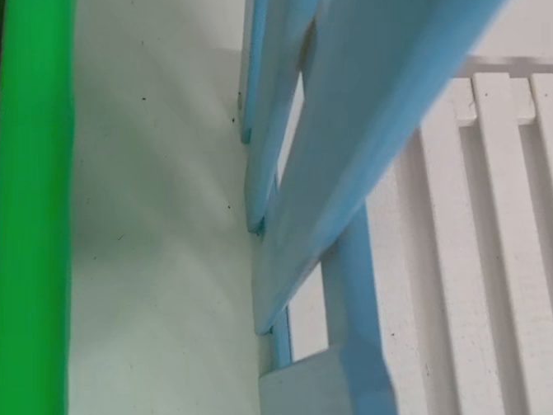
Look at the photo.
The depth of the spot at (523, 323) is 250 millimeters.
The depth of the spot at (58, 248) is 143 millimeters.
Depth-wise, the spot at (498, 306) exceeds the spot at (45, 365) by 119 millimeters.
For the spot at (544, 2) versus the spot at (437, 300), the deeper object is the spot at (544, 2).
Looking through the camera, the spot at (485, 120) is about 272 millimeters away.
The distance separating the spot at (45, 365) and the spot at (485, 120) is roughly 224 millimeters.
